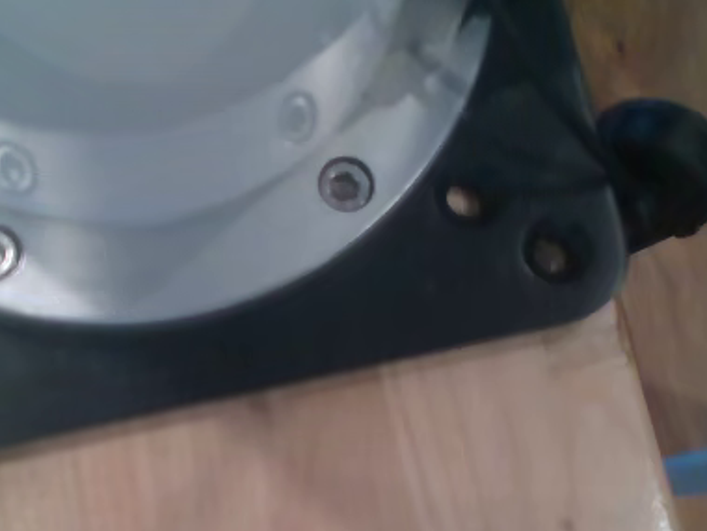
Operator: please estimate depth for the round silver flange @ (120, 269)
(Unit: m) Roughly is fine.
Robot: 0.16 metres
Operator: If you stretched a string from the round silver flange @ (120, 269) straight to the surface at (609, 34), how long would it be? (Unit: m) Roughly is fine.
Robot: 0.98 metres
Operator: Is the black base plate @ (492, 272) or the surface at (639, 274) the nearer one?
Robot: The black base plate @ (492, 272)
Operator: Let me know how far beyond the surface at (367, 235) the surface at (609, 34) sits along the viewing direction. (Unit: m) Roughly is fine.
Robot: 0.90 metres
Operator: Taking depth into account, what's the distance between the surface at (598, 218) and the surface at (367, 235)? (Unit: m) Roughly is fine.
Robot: 0.04 metres
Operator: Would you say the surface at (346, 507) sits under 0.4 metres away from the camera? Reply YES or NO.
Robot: YES
